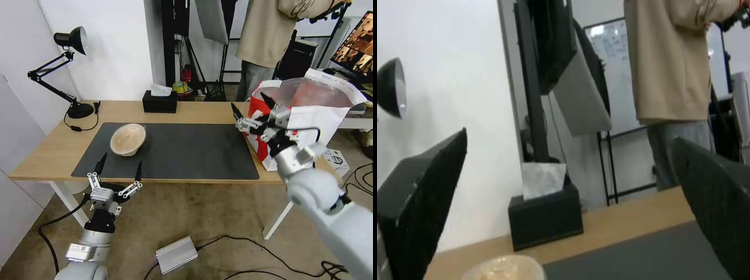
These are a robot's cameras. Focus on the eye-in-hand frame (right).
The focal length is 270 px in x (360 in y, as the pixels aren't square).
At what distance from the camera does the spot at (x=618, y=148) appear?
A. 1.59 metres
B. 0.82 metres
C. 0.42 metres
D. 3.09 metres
D.
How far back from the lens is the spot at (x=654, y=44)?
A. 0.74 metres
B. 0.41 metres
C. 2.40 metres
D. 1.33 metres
D.
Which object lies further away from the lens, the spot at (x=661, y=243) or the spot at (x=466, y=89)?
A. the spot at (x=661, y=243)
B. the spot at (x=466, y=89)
B.
